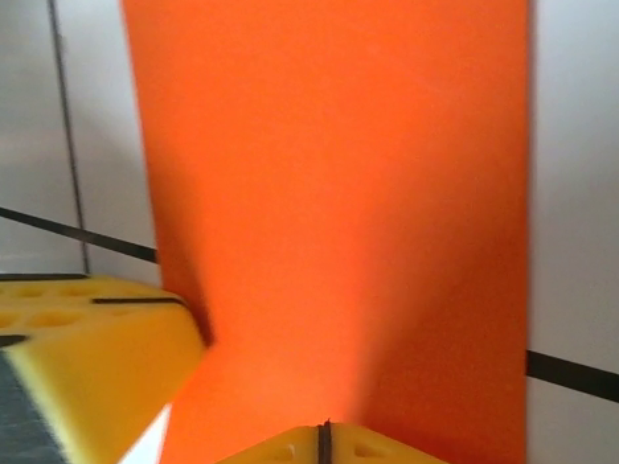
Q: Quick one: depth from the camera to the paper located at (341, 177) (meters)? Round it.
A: 0.09
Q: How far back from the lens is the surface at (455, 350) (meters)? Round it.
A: 0.08
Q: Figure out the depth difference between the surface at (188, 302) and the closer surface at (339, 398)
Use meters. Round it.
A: 0.03
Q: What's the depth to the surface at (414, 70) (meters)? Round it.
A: 0.08
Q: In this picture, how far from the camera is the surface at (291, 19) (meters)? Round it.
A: 0.09
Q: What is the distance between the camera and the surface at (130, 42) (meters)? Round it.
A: 0.13
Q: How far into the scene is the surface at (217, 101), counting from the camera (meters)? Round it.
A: 0.11
